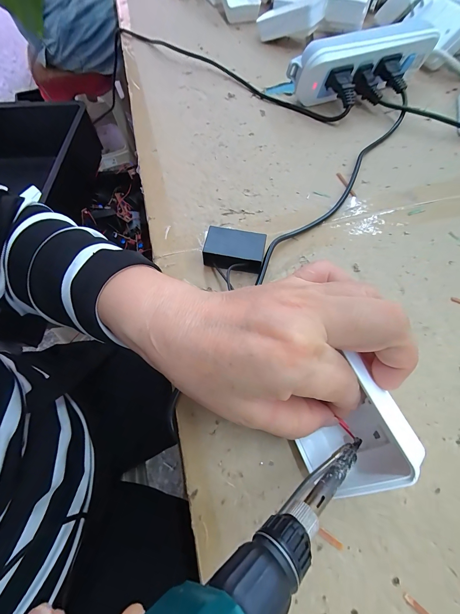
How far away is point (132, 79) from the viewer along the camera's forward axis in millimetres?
366

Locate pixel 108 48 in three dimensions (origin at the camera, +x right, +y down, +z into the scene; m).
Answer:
(-0.414, -0.878, 0.915)

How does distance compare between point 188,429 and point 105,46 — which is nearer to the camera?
point 188,429

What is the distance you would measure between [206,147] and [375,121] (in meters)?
0.20

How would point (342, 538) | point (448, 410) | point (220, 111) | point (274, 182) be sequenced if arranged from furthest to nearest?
point (220, 111) > point (274, 182) > point (448, 410) > point (342, 538)

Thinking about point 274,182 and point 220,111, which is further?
point 220,111

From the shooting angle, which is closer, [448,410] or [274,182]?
[448,410]

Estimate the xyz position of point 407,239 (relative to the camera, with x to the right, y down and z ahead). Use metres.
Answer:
(0.158, -0.060, 0.240)

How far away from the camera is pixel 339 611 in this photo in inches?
5.28

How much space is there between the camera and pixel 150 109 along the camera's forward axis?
344mm

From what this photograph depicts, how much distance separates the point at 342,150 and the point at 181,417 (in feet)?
1.06

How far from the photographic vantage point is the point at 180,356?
0.422ft

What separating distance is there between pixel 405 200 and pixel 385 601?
11.64 inches

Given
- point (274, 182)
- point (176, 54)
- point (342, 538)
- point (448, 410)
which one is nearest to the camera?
point (342, 538)

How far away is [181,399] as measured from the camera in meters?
0.18

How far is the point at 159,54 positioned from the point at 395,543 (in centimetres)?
60.0

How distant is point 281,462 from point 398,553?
72mm

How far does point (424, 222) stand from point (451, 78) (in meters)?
0.32

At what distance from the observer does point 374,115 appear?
325 mm

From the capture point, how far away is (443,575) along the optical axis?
0.457ft

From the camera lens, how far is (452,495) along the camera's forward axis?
154mm

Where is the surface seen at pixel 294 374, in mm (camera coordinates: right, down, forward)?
(25, 27, 106)

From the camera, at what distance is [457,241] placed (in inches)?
9.30
